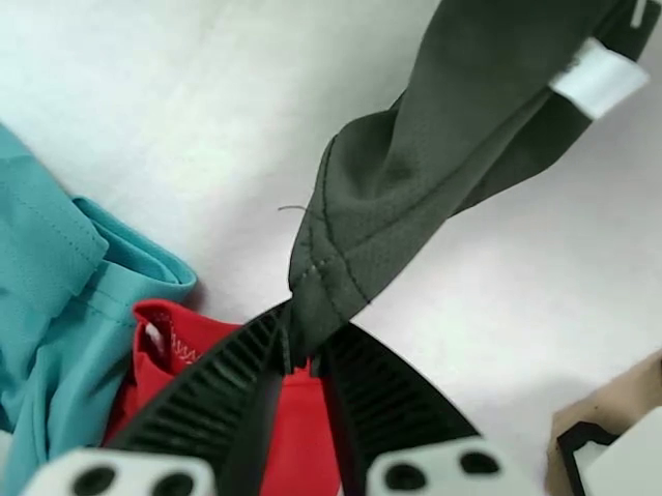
<question>How far apart are the spot at pixel (108,347) and the spot at pixel (468,294) in real space, point to point in cm? Say it as you would aloud.</question>
<answer>Fourteen centimetres</answer>
<question>How far apart are the spot at pixel (459,348) and the spot at pixel (113,126) in real space, point to point in cm? Say it as you would aloud.</question>
<answer>Sixteen centimetres</answer>
<question>How far apart are the spot at pixel (638,309) and the spot at pixel (60,69) in real space, point to point in cm? Say it as you would aloud.</question>
<answer>Twenty-four centimetres</answer>
<question>How far from the camera would you say the spot at pixel (459,348) is in cm? Say it as you would aloud.</question>
<answer>Twenty centimetres</answer>
